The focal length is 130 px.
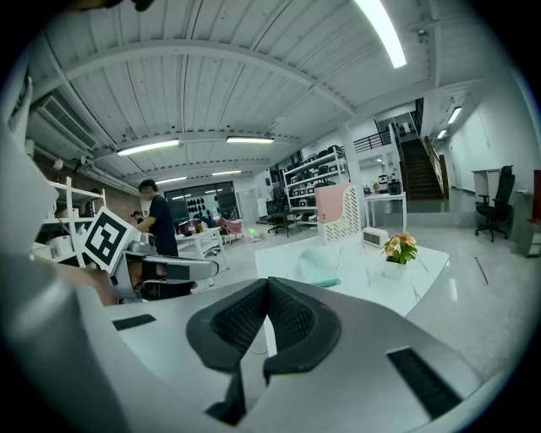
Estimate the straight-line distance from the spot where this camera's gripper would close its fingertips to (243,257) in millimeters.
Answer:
2686

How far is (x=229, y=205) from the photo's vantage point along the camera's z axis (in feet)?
15.639

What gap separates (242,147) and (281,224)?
2.619 metres

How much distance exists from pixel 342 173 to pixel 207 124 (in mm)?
3293

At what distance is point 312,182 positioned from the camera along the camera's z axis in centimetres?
380.9

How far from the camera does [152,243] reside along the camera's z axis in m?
0.161

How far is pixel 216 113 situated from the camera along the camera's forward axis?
1942 millimetres

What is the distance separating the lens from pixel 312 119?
8.913 feet

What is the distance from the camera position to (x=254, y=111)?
7.012ft

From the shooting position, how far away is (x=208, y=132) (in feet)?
7.966

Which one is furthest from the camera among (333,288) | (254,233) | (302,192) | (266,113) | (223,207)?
(223,207)

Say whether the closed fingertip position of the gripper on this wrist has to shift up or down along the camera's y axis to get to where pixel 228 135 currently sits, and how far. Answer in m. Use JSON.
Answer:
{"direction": "up", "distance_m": 1.918}

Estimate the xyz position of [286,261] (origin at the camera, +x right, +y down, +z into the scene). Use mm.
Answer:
(82, 230, 588)

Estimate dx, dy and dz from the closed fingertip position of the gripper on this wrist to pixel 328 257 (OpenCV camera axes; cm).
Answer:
(28.0, 14.8, 43.1)

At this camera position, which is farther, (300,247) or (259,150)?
(259,150)

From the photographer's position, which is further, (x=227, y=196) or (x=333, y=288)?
(x=227, y=196)

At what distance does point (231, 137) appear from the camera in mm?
2431

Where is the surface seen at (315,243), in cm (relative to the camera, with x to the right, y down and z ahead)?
(28.3, 17.7, 73.6)

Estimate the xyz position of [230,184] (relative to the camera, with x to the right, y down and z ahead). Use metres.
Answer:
(-1.516, -1.141, 4.807)

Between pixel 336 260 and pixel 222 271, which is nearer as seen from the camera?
pixel 336 260

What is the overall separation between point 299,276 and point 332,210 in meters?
0.412

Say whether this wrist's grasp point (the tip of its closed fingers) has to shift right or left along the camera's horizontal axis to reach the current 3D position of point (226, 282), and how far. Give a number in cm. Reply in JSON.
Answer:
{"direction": "left", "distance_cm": 61.8}

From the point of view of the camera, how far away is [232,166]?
4481 millimetres

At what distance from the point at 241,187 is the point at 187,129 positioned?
2932 mm

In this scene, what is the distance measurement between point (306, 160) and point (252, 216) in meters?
2.716

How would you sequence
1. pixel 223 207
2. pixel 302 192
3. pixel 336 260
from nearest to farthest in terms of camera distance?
pixel 336 260, pixel 302 192, pixel 223 207

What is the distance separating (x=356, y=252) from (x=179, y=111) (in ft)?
9.500
